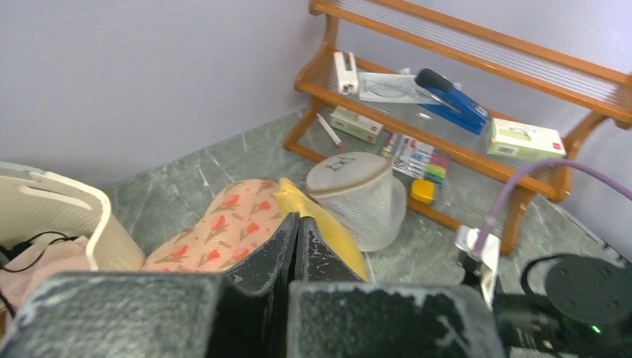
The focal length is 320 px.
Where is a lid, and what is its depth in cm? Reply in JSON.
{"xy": [347, 169], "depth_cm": 55.9}
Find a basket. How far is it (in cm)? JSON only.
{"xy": [49, 203], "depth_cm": 47.9}
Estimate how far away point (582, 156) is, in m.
0.65
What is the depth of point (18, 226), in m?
0.52
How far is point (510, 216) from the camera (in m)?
0.63
